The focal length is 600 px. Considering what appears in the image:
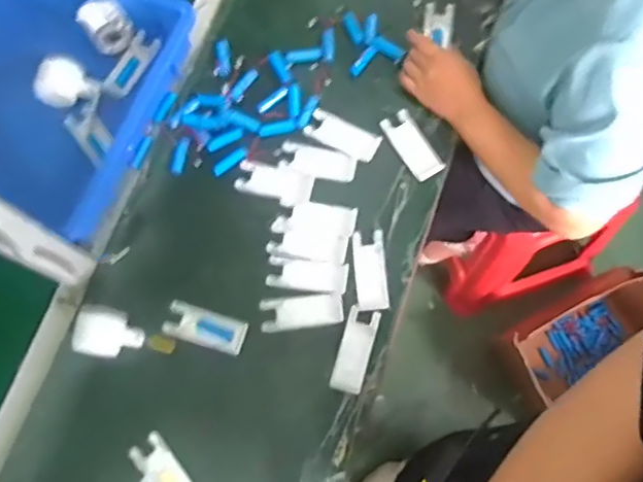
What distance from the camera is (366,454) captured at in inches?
62.01

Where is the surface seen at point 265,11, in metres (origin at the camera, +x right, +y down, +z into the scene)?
(-0.090, -0.366, 0.955)

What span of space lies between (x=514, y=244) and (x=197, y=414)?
36.62 inches

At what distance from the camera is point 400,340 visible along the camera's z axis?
1.64m

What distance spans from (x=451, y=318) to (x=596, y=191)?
0.96 meters

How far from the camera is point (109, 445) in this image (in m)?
0.75

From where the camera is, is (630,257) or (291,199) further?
(630,257)

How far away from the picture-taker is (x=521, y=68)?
773mm

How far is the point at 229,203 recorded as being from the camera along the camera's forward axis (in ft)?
2.77

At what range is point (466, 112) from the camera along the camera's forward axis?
0.82m

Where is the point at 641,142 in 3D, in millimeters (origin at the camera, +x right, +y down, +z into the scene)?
(370, -114, 688)

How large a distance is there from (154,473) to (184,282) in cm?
24.7

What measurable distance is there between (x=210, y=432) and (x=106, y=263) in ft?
0.89

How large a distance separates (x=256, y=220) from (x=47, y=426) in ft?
1.23

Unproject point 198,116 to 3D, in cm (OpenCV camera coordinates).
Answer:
(-18.0, -18.2, 87.5)

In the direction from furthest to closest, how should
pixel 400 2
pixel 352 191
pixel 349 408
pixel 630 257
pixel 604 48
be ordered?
pixel 630 257 > pixel 400 2 > pixel 352 191 > pixel 349 408 > pixel 604 48

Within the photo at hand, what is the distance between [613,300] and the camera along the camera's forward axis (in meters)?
1.63

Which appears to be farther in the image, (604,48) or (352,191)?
(352,191)

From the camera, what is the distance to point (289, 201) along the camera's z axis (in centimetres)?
84.2

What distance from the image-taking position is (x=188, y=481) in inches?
30.10

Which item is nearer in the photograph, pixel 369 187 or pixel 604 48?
pixel 604 48

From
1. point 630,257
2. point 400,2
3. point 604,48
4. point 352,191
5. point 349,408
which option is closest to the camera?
point 604,48

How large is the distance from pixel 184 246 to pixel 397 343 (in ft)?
3.03
